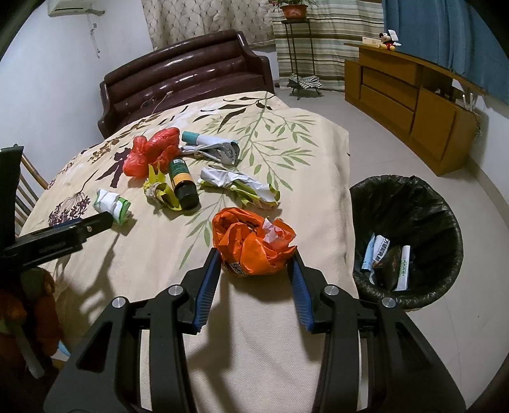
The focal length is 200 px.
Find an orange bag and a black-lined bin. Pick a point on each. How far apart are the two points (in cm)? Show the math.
Orange bag: at (253, 246), depth ≈ 10.4 cm
Black-lined bin: at (400, 208), depth ≈ 30.3 cm
Gap in the image plane ≈ 28.2 cm
Depth gap = 30.3 - 10.4 = 19.9 cm
Total distance = √(gap in the image plane² + depth gap²) = √(28.2² + 19.9²) = 34.5 cm
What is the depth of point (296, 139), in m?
0.221
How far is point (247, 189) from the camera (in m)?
0.155
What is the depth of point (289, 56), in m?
1.854
